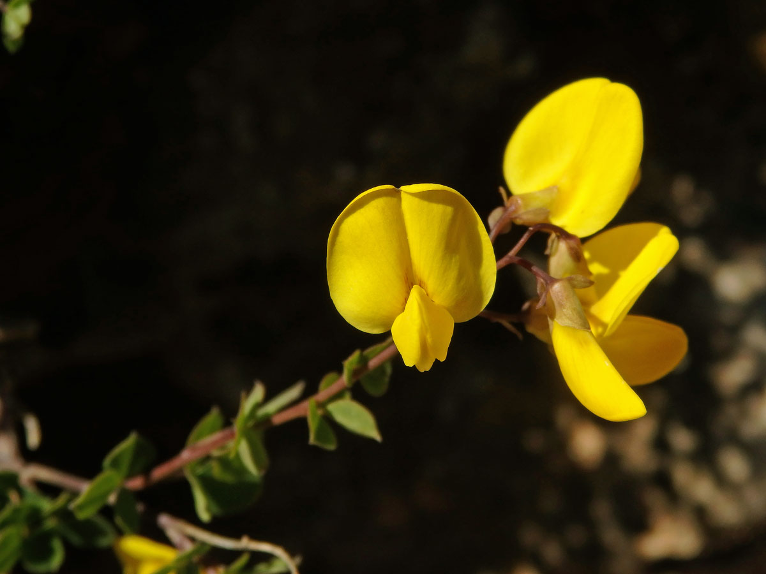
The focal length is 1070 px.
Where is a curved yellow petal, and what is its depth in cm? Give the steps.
Pixel: (579, 152)
Edge pixels: (551, 220), (609, 81)
Apparent size = √((609 - 551)² + (220 - 81)²) = 151 px
Actual size ≈ 1.5 cm
Distance = focal length · actual size / apparent size = 1070 · 1.5 / 151 = 10.6 cm
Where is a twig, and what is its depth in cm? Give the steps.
Pixel: (196, 447)
Edge pixels: (24, 481), (395, 355)
Apparent size = √((395 - 24)² + (481 - 355)²) = 392 px
Actual size ≈ 4.4 cm
Distance = focal length · actual size / apparent size = 1070 · 4.4 / 392 = 12.0 cm
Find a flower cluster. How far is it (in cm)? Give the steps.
Pixel: (551, 194)
Edge pixels: (327, 268), (676, 240)
Apparent size = √((676 - 327)² + (268 - 240)²) = 350 px
Actual size ≈ 3.4 cm
Distance = focal length · actual size / apparent size = 1070 · 3.4 / 350 = 10.4 cm
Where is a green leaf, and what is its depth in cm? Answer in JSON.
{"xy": [222, 486], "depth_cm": 12.2}
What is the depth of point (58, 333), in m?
0.16
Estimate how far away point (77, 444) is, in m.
0.17
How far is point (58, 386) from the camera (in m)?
0.17
